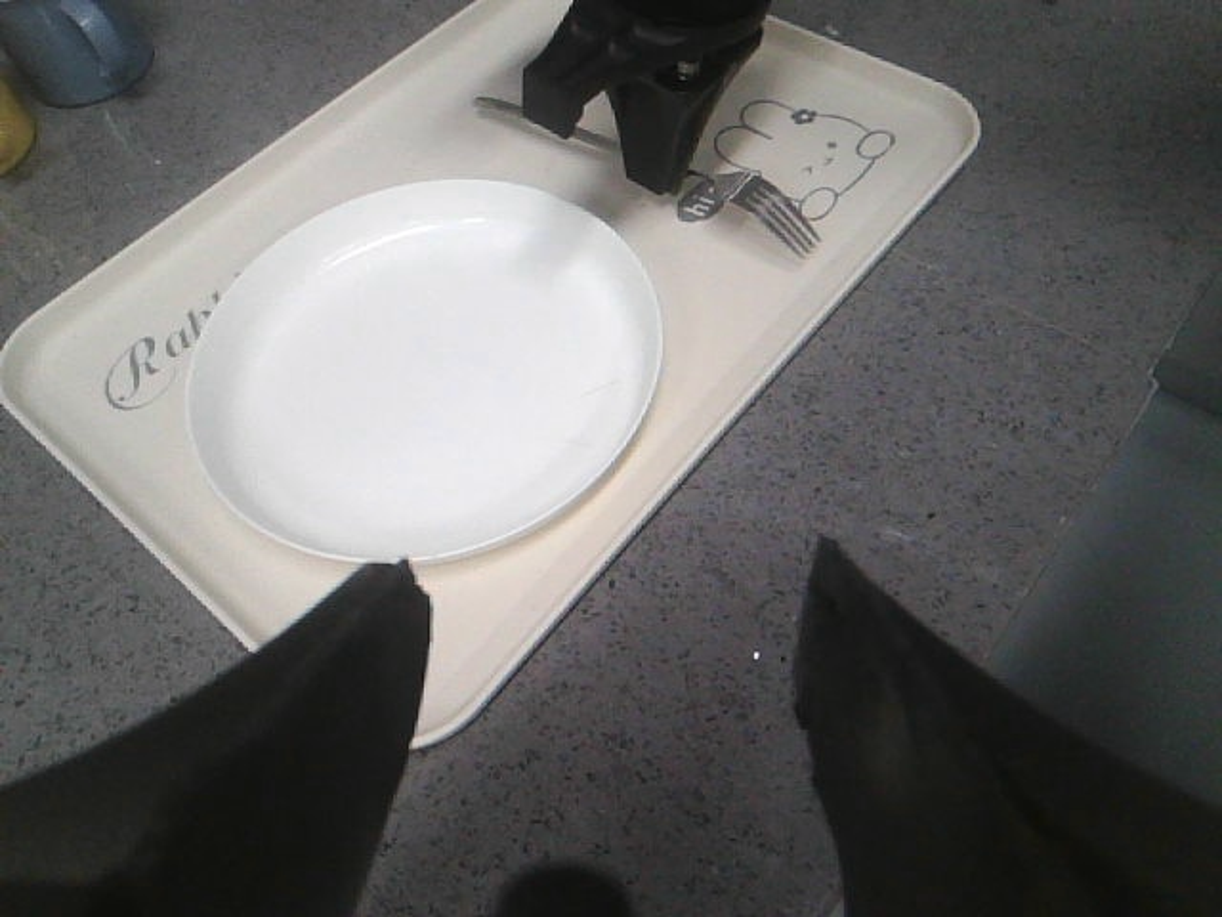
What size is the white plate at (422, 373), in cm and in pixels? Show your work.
True size ≈ 18.1 cm
Edges: (191, 370), (657, 370)
Size in pixels = 657 - 191 = 466 px
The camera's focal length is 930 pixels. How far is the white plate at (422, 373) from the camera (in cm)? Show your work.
Depth = focal length × true size / size in pixels = 930 × 18.1 / 466 = 36.1 cm
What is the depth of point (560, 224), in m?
0.404
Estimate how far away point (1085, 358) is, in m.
0.362
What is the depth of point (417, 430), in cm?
36.2
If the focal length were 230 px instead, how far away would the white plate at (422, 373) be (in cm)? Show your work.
Depth = focal length × true size / size in pixels = 230 × 18.1 / 466 = 8.9 cm
